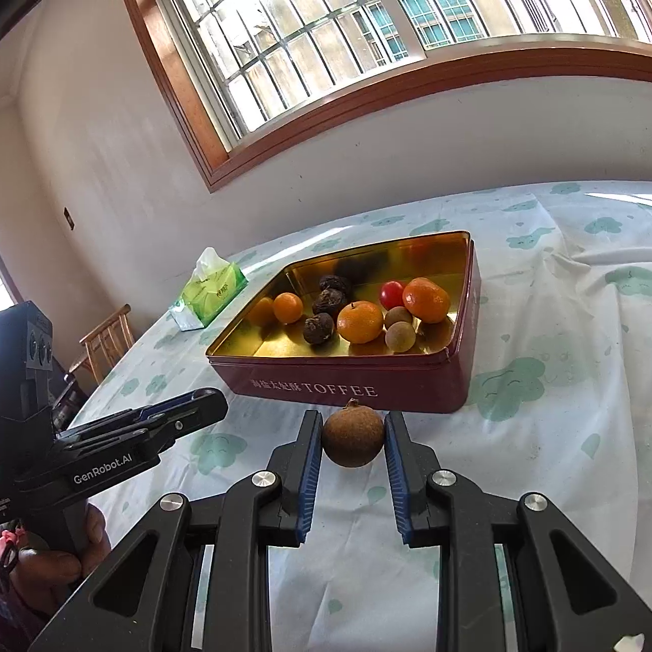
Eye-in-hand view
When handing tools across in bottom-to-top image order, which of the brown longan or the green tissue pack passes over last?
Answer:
The green tissue pack.
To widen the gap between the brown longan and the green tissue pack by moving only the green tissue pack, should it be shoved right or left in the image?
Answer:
Left.
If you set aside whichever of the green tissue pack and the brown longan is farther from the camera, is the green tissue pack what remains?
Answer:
No.
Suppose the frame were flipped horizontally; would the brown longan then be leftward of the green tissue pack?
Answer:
Yes.
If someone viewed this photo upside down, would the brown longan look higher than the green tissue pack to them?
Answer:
Yes.
